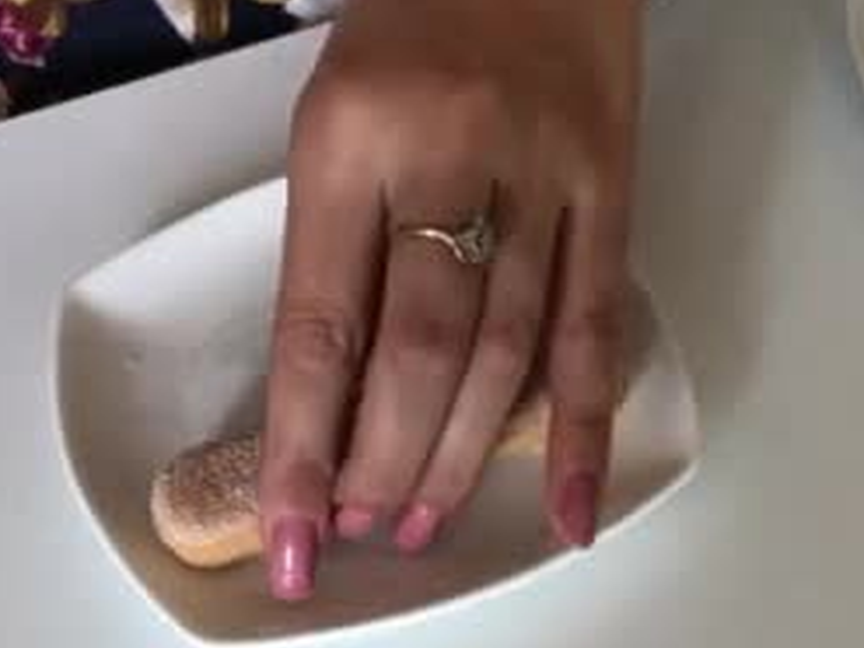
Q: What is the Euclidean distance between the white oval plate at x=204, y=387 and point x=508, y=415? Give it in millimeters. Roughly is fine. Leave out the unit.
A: 80
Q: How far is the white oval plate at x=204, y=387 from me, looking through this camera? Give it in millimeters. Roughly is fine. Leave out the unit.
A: 698
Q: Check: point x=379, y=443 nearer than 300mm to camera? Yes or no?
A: no
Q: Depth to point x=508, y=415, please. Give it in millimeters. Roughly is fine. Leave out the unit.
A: 671
